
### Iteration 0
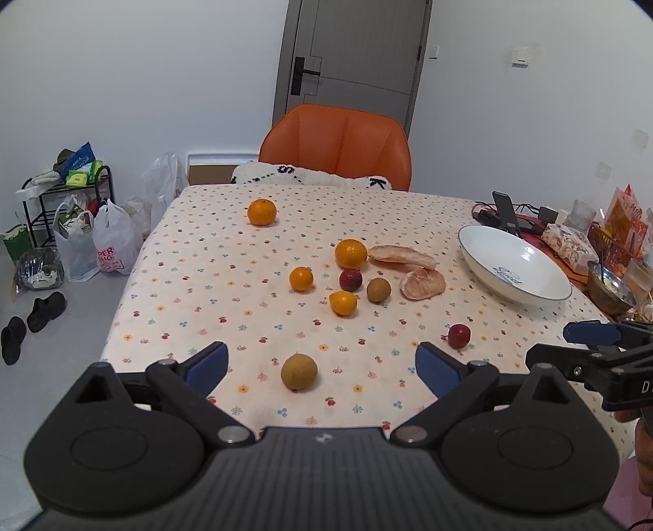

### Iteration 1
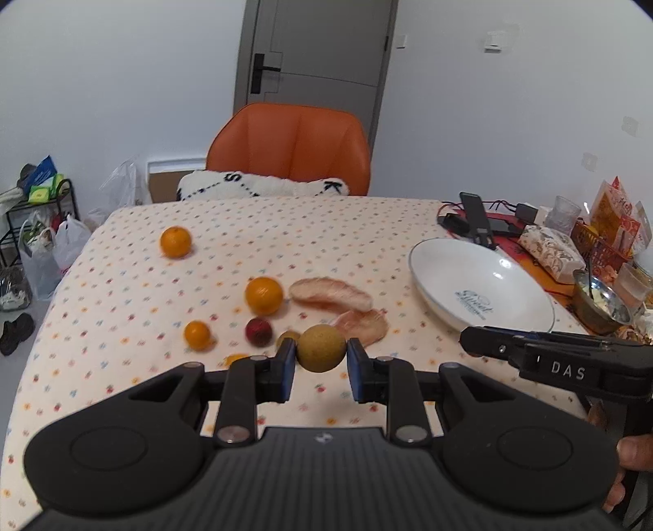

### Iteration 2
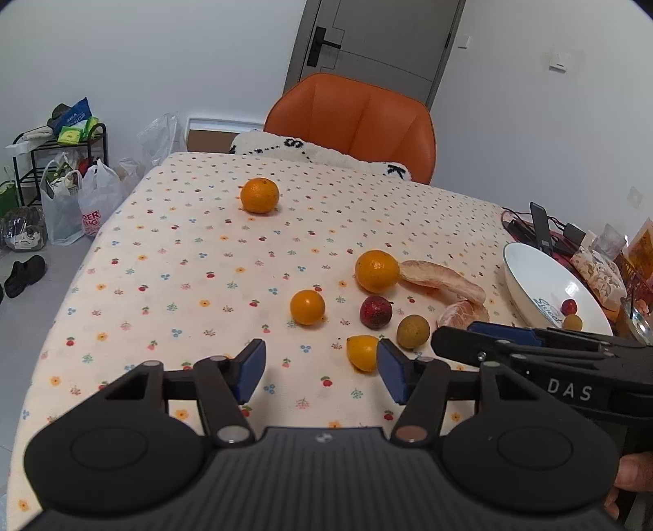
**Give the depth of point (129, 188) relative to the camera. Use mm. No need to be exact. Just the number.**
1250

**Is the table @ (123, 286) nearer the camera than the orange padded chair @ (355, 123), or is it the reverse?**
table

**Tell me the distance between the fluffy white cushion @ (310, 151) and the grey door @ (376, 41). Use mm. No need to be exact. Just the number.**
1155

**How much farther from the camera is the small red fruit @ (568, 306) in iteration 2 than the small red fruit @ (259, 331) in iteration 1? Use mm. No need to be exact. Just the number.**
54

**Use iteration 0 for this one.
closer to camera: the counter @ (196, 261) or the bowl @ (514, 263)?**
counter

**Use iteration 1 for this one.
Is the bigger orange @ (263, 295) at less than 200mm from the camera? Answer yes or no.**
no

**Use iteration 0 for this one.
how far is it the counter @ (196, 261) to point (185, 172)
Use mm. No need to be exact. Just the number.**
1452

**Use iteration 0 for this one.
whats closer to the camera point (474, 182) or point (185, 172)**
point (474, 182)

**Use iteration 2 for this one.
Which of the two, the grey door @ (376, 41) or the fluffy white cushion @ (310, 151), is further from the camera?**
grey door

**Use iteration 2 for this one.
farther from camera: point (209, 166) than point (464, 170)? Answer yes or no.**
no

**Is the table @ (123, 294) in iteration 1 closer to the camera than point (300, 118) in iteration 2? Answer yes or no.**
yes

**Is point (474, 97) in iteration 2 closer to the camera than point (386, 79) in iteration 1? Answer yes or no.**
yes

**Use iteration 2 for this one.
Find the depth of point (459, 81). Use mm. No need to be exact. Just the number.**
1327

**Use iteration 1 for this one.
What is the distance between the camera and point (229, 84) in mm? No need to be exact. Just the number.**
1352

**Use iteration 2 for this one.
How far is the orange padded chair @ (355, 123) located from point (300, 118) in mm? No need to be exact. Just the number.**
160

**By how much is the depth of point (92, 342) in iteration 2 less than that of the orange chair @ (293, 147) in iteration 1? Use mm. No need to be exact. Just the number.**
697

